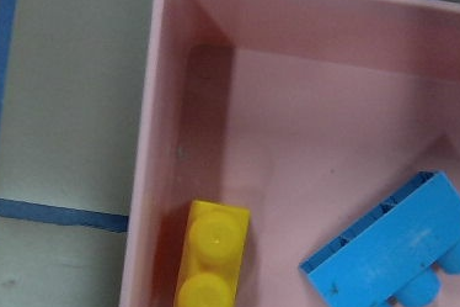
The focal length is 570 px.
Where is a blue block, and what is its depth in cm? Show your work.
Location: (380, 259)
Edges: (366, 214), (432, 299)
Size in pixels = √((432 - 366)² + (299 - 214)²) = 108 px
True size ≈ 5.9 cm
Distance from the camera = focal length · true size / size in pixels = 570 · 5.9 / 108 = 31.1 cm
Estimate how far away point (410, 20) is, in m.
0.259
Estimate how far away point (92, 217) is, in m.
0.331
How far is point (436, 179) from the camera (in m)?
0.315
